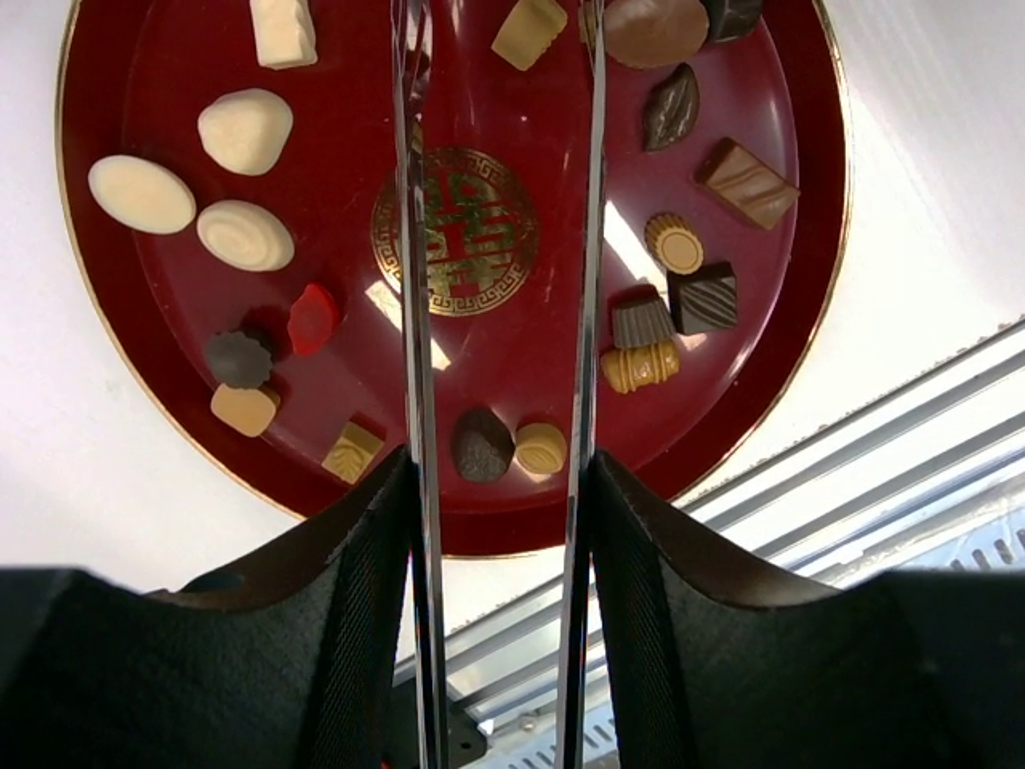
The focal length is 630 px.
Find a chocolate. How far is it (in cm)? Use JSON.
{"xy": [731, 175], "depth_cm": 23.3}
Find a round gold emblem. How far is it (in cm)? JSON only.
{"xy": [482, 220], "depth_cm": 25.9}
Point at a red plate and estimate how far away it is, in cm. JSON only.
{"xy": [148, 63], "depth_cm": 24.1}
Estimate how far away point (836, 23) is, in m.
0.227
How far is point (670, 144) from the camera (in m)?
0.237
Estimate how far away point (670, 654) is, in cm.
6.6
